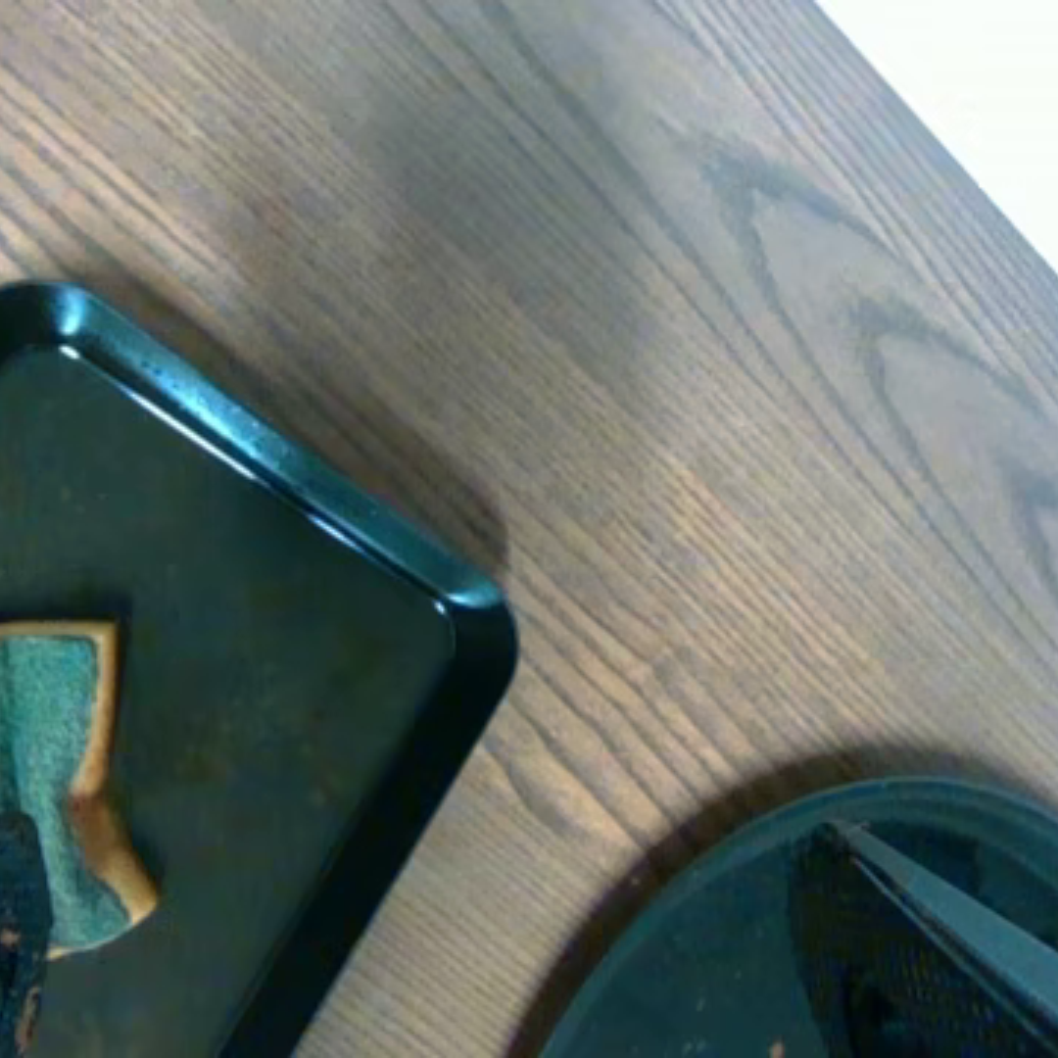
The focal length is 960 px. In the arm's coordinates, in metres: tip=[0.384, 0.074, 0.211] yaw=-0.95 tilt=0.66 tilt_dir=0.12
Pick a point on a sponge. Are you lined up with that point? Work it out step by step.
Sponge: pixel (13, 680)
Going straight down, the gripper lands at: (172, 707)
Offset right in the image ≈ -0.045 m
Offset up in the image ≈ 0.010 m
Image right, in the arm's axes = (cos(yaw), sin(yaw)) = (cos(-0.95), sin(-0.95)) = (0.582, -0.813)
Image up, in the arm's axes = (-sin(yaw), cos(yaw)) = (0.813, 0.582)
Move = offset right * image right + offset up * image up = -0.045 * (0.582, -0.813) + 0.010 * (0.813, 0.582) = (-0.018, 0.042) m
New position = tip + move = (0.384, 0.074) + (-0.018, 0.042) = (0.366, 0.116) m
Length of the move = sqrt((-0.018)^2 + 0.042^2) = 0.046 m
Lined up (within 0.02 m)? 0.046 >= 0.02, so no
